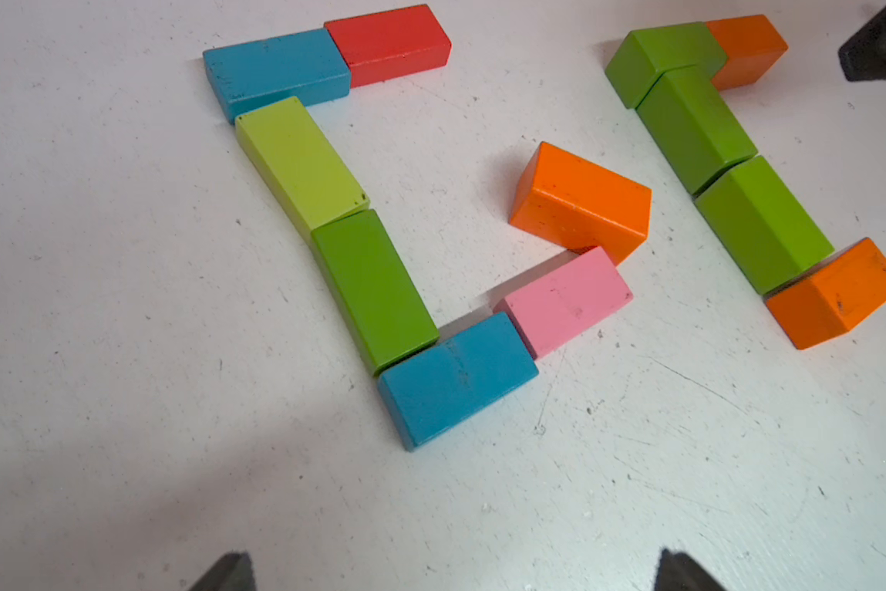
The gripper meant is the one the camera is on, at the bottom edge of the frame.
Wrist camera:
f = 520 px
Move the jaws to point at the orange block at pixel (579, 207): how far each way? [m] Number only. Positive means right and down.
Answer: 0.059, -0.014
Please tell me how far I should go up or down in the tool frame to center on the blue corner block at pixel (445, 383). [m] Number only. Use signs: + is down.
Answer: 0.032
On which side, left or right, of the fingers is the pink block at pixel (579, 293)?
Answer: right
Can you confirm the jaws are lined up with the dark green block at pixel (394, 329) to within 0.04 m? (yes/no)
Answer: yes
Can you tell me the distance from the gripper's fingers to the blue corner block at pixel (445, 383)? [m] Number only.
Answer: 0.105
